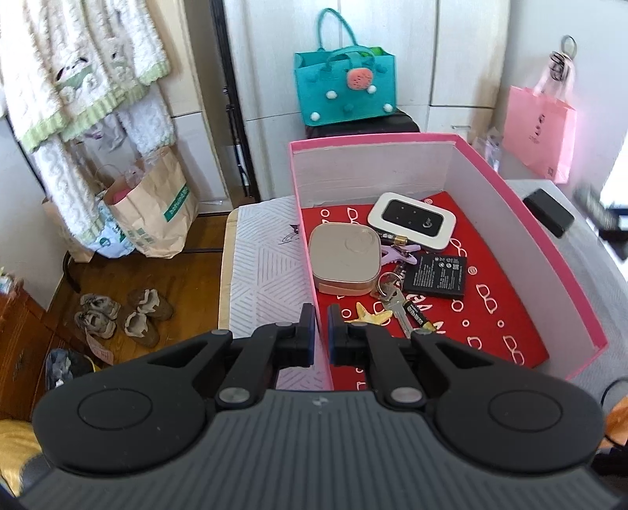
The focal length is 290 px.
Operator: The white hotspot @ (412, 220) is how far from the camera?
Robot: 33.0 cm
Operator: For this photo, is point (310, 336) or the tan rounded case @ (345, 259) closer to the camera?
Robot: Point (310, 336)
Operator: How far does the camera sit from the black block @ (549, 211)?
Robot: 35.8 cm
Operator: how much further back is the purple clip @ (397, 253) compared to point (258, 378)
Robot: 24.1 cm
